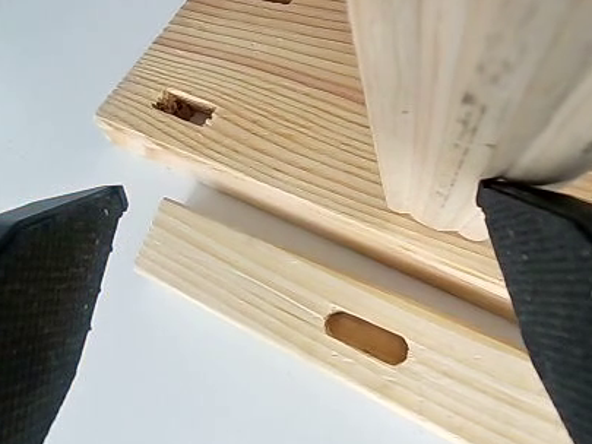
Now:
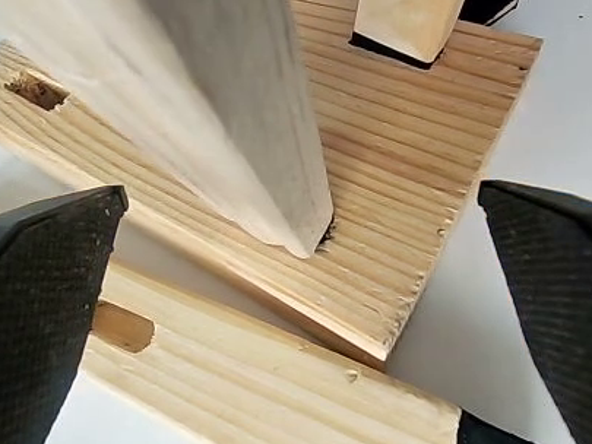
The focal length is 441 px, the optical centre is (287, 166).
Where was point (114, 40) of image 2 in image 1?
moved
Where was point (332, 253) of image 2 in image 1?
hidden
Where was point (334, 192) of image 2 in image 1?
hidden
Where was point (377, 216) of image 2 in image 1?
out of view
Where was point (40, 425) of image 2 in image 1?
on the gripper
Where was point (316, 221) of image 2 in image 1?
out of view
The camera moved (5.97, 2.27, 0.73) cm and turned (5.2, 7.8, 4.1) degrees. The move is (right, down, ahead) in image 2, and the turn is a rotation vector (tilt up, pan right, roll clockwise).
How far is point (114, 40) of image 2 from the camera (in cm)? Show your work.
Same point in image 1: it moved, so can't triangulate
Depth by eye ≈ 5.1 cm
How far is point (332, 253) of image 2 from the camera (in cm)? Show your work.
Same point in image 1: hidden, so can't triangulate
Depth by eye ≈ 13.3 cm
